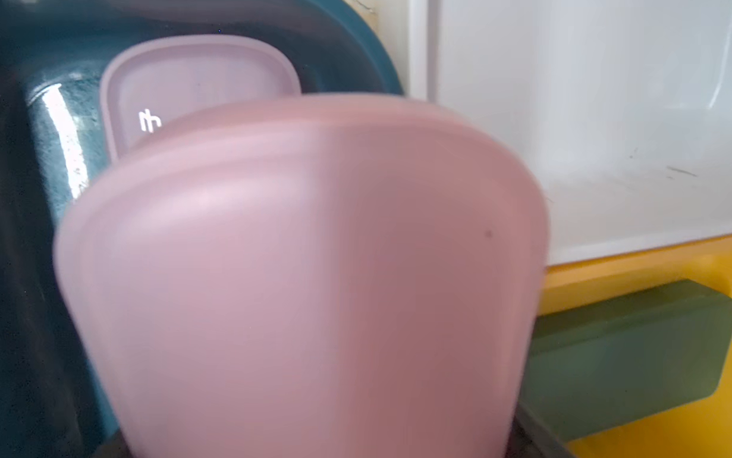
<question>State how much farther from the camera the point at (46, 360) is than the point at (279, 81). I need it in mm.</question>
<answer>Approximately 26 millimetres</answer>
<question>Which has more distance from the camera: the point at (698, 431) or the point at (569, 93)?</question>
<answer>The point at (698, 431)</answer>
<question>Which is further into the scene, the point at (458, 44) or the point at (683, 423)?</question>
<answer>The point at (683, 423)</answer>
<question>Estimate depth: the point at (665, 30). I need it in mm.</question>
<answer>Approximately 225 millimetres</answer>
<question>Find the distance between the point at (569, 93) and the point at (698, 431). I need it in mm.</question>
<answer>Approximately 227 millimetres</answer>
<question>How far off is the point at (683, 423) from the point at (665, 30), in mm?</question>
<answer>Approximately 235 millimetres</answer>
